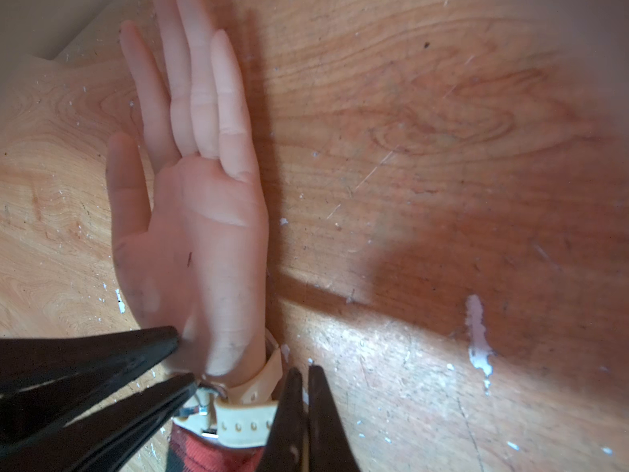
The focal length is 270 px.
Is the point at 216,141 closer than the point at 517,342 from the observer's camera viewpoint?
No

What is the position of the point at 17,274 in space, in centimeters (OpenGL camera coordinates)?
(-40.6, -4.8, -35.6)

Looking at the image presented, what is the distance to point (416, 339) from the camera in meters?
0.114

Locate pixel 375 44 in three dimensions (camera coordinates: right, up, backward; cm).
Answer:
(2.3, 6.9, -10.3)

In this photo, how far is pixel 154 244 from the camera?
132mm

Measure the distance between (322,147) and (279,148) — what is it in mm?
23

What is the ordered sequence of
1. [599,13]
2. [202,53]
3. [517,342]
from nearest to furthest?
[599,13] → [517,342] → [202,53]

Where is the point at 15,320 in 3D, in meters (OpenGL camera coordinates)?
(-0.444, -0.117, -0.390)

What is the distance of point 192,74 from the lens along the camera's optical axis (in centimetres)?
12.8

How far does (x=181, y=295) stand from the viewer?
0.418ft

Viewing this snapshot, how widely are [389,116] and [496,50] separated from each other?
1.44 inches

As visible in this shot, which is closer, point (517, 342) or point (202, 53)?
point (517, 342)

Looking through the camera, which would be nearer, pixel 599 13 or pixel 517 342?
pixel 599 13

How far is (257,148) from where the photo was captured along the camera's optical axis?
136 mm

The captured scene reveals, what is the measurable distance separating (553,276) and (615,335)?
0.022 m

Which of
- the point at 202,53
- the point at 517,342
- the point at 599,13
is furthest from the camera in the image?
the point at 202,53

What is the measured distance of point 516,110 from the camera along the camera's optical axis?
88 millimetres

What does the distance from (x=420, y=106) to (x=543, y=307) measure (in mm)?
77

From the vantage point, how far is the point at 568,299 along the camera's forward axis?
3.53 inches

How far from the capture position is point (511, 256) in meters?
0.095

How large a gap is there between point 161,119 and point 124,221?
54mm

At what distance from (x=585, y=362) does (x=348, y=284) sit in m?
0.081

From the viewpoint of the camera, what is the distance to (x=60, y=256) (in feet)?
0.898
